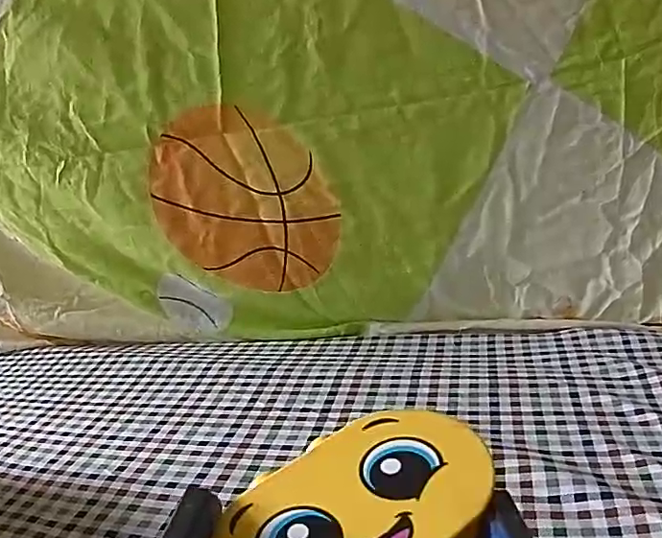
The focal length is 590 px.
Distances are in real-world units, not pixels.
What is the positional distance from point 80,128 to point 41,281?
16.1 centimetres

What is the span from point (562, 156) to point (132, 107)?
344 mm

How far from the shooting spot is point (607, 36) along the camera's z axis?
1.325ft

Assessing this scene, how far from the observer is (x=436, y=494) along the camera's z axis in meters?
0.104

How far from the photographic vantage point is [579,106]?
0.421m

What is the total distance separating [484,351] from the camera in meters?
0.456

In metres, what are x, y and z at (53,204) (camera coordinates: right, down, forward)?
(-0.249, -0.064, 0.488)

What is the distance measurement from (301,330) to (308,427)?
0.507ft

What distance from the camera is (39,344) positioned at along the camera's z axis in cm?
54.8

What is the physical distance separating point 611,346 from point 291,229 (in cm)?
27.2

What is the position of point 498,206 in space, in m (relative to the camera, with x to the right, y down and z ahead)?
(0.131, -0.051, 0.450)

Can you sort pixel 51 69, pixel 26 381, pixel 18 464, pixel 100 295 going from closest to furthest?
pixel 18 464
pixel 51 69
pixel 26 381
pixel 100 295

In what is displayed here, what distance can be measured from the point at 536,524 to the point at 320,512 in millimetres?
186

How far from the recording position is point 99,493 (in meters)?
0.301

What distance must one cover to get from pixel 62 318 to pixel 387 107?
363 mm

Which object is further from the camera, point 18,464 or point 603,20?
point 603,20

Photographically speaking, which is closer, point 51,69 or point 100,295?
point 51,69

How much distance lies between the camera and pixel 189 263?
1.615 ft

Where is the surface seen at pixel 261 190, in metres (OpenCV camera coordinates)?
(-0.055, -0.063, 0.464)

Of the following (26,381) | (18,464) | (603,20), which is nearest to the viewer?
(18,464)

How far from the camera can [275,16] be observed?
42.7 centimetres

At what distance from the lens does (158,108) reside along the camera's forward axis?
0.453 m

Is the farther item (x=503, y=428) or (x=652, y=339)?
(x=652, y=339)
